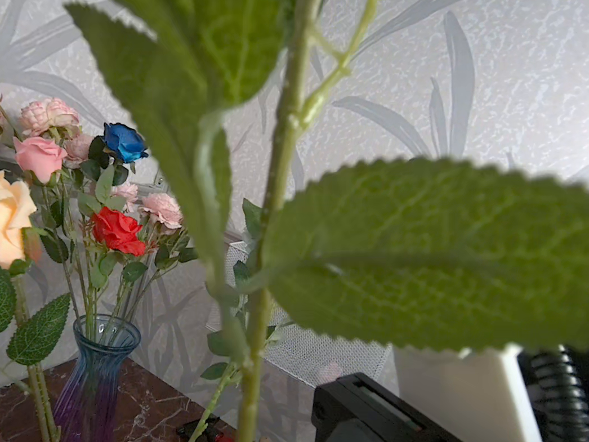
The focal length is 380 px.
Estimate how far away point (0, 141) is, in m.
0.534
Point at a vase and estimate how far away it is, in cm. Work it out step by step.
Position in the image: (96, 392)
Edge pixels: (63, 388), (116, 403)
Size in the image = √((116 − 63)² + (403 − 388)²) = 55 px
Physical size ≈ 8.2 cm
Depth = focal length × physical size / size in the image = 380 × 8.2 / 55 = 56.7 cm
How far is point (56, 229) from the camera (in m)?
0.512
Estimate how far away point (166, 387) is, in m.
0.889
